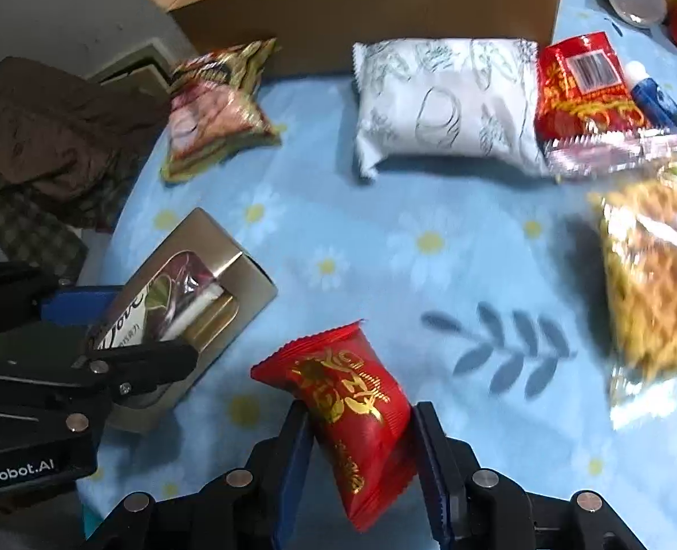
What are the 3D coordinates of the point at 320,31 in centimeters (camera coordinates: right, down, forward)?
(-1.3, -14.4, 17.2)

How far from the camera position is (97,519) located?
13.7cm

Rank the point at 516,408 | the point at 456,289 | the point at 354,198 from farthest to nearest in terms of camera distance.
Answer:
the point at 354,198 → the point at 456,289 → the point at 516,408

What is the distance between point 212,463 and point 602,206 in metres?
0.200

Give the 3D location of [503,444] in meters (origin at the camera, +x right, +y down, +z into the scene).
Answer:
(0.063, 0.065, 0.114)

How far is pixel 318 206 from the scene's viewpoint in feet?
0.567

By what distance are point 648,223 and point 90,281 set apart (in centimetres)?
77.2

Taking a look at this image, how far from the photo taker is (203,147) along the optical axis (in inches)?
7.61

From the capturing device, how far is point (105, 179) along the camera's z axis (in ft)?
2.026

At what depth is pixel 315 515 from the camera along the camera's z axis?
12.1 centimetres

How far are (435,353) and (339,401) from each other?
0.053 meters

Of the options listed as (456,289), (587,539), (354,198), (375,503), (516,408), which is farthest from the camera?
(354,198)

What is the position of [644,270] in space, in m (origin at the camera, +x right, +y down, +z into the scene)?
(0.112, -0.006, 0.095)

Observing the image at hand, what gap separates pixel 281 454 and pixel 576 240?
147 millimetres

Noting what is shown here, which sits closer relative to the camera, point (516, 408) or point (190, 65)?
point (516, 408)

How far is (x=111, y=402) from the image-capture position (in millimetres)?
92

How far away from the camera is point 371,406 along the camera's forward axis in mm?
98

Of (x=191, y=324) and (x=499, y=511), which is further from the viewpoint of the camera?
(x=191, y=324)

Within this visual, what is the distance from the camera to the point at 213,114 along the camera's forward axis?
0.599 ft

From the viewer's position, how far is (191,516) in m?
0.060

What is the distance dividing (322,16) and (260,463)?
21.0 centimetres

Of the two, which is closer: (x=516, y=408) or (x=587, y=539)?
(x=587, y=539)

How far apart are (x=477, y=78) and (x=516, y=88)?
1.7cm
